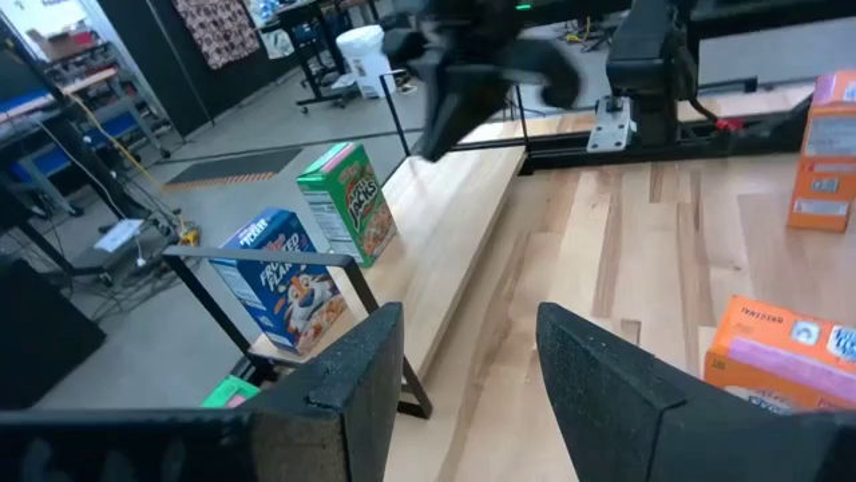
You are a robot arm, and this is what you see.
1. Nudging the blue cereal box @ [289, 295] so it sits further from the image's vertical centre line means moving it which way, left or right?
Left.
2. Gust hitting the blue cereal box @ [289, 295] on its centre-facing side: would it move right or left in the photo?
Left.
